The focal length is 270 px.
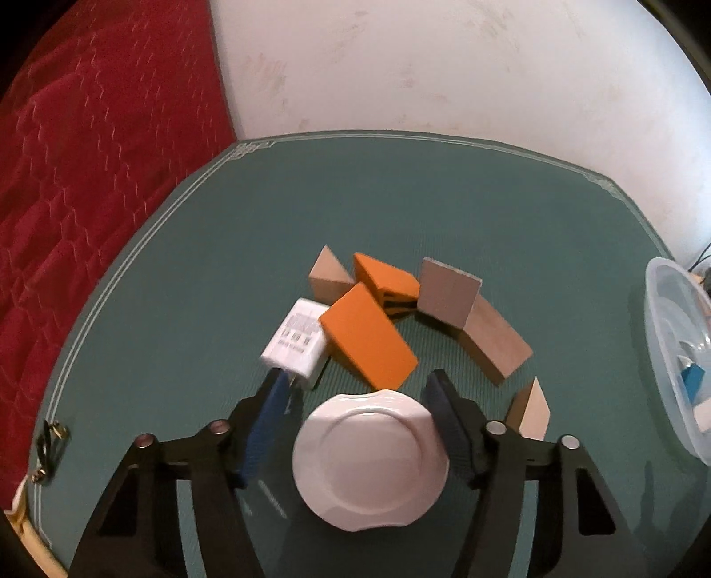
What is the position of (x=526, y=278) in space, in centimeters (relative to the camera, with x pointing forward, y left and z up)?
(18.2, -13.3, 1.7)

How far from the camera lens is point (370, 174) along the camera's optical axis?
11.56 inches

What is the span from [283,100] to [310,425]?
0.555 m

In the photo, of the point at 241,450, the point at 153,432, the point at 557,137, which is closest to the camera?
the point at 241,450

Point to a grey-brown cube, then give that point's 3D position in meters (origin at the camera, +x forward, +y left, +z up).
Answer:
(448, 293), at (0.133, -0.047, 0.004)

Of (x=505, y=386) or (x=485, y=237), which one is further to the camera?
(x=485, y=237)

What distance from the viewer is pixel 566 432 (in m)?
0.109

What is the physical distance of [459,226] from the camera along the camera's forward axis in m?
0.224

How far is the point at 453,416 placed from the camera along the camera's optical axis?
0.270ft

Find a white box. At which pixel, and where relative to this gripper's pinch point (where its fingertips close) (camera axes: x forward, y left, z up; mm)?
[295,344], offset (7, 31, 13)

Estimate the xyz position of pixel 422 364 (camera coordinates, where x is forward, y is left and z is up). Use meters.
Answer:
(0.148, -0.038, -0.036)

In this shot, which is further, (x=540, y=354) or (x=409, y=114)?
(x=409, y=114)

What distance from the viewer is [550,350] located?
0.143m

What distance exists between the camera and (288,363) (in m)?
0.131

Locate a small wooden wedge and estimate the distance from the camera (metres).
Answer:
(531,409), 0.104 metres

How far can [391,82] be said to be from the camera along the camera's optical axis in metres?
0.357

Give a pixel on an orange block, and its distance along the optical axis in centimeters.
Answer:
(368,340), 13.4 centimeters

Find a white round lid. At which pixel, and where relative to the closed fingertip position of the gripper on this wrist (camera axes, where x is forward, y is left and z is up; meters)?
(371, 459), offset (-0.041, -0.006, -0.024)

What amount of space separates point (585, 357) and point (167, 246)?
392mm

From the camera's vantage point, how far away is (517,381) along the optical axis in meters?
0.135

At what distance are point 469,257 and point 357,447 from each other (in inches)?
6.51

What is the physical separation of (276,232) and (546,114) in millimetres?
494
